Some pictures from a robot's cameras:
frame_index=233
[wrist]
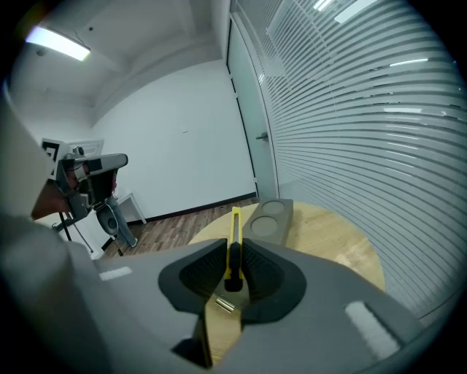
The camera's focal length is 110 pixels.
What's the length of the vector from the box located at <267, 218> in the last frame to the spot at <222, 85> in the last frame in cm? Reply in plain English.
The segment joining the box located at <267, 218> in the last frame and the spot at <222, 85> in the last frame has a length of 191 centimeters.

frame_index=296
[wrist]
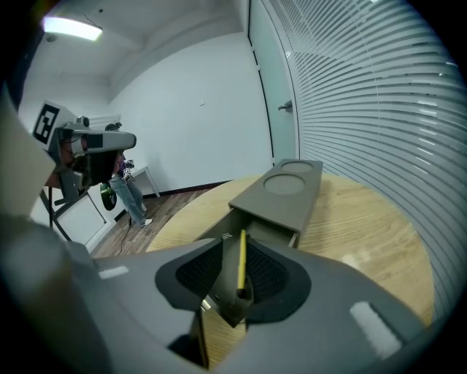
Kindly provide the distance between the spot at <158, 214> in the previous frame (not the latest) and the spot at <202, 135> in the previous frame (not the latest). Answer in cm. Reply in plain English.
The straight-line distance between the spot at <158, 214> in the previous frame (not the latest) and the spot at <202, 135> in the previous frame (not the latest) is 184 centimeters.

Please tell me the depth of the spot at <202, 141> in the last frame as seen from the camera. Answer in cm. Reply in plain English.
Measured from the camera, the spot at <202, 141> in the last frame is 169 centimeters away.

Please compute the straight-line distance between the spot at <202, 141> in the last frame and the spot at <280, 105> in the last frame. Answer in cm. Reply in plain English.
Measured point to point, the spot at <202, 141> in the last frame and the spot at <280, 105> in the last frame are 127 centimeters apart.

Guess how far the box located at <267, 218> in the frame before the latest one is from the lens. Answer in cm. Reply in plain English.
The camera is separated from the box located at <267, 218> in the frame before the latest one by 32 centimeters.

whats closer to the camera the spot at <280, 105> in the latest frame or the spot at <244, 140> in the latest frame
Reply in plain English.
Checking the spot at <280, 105> in the latest frame against the spot at <244, 140> in the latest frame, the one with less depth is the spot at <280, 105> in the latest frame.

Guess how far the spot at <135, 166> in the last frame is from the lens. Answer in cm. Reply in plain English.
Looking through the camera, the spot at <135, 166> in the last frame is about 202 centimeters away.

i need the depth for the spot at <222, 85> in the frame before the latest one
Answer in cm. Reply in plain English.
The distance from the camera to the spot at <222, 85> in the frame before the latest one is 132 centimeters.

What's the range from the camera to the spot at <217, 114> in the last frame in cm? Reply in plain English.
The camera's distance to the spot at <217, 114> in the last frame comes out to 146 centimeters.

